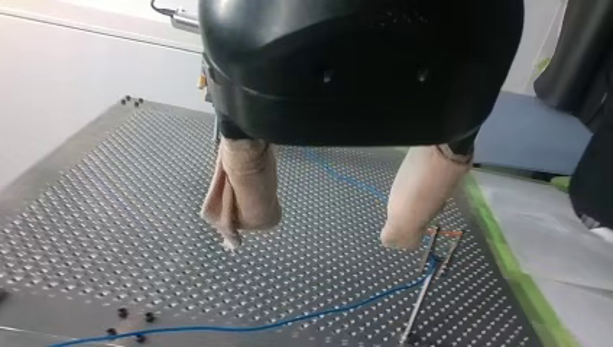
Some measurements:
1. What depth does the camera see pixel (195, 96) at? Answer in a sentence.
Pixel (195, 96) lies at roughly 151.1 cm from the camera.
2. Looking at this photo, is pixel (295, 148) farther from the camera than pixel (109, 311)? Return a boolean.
true
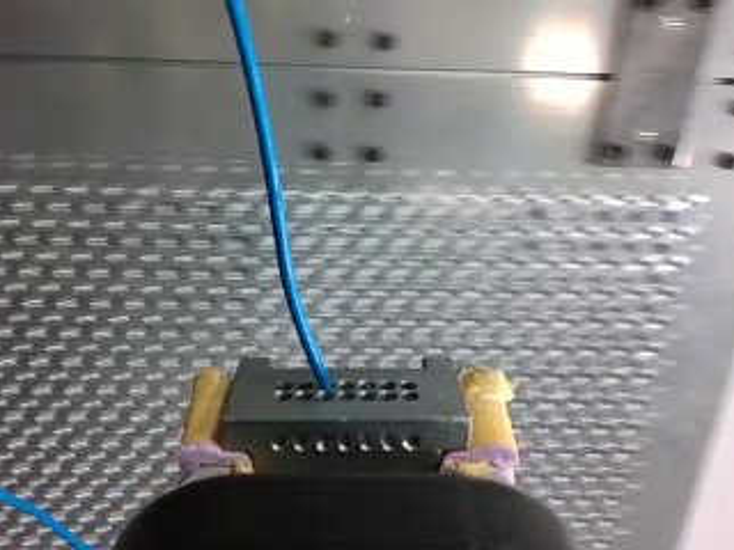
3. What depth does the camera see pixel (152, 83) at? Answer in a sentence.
Pixel (152, 83) lies at roughly 37.9 cm from the camera.
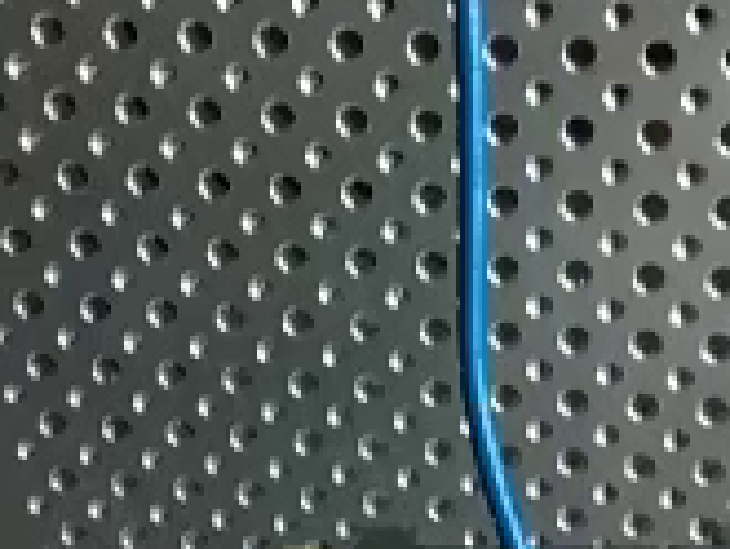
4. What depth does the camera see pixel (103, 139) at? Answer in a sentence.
Pixel (103, 139) lies at roughly 38.4 cm from the camera.
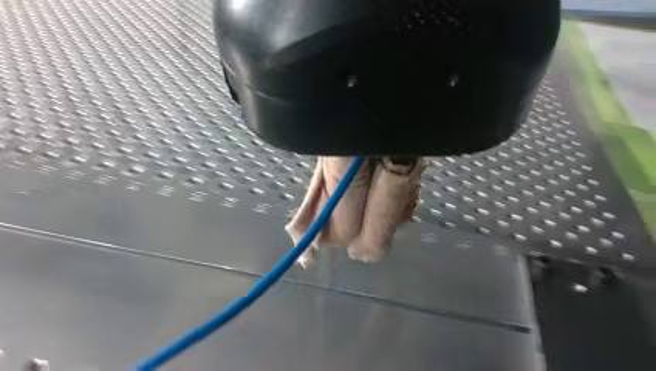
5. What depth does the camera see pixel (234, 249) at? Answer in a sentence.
Pixel (234, 249) lies at roughly 24.6 cm from the camera.
